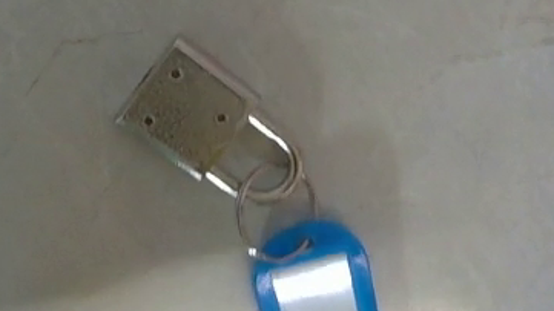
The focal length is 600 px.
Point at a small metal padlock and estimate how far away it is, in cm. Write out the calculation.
Position in the image: (189, 108)
Edges: (189, 173), (251, 89)
Size in pixels = √((251 - 189)² + (173 - 89)²) = 104 px
Real size ≈ 1.8 cm
Distance from the camera = focal length × real size / size in pixels = 600 × 1.8 / 104 = 10.4 cm
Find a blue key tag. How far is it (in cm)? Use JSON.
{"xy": [312, 281], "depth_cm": 11.3}
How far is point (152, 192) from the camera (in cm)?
10.6
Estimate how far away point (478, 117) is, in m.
0.12
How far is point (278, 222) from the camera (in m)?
0.11
